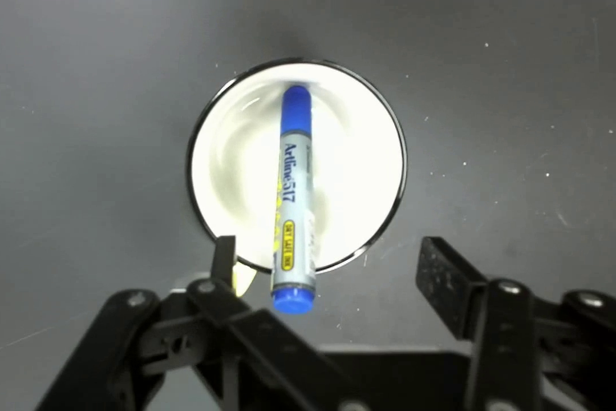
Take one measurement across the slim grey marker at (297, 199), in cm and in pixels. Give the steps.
Physical size ≈ 1.5 cm
Edge pixels: (277, 199), (312, 200)
Size in the image = sqrt((312 - 277)^2 + (200 - 199)^2) = 35 px
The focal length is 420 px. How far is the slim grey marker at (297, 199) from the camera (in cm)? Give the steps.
Depth = focal length * physical size / size in the image = 420 * 1.5 / 35 = 18.0 cm
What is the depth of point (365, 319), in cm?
29.9
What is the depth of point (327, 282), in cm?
29.0
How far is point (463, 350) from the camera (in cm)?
30.9
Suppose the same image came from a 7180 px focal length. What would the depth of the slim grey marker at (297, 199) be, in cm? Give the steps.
Depth = focal length * physical size / size in the image = 7180 * 1.5 / 35 = 307.7 cm
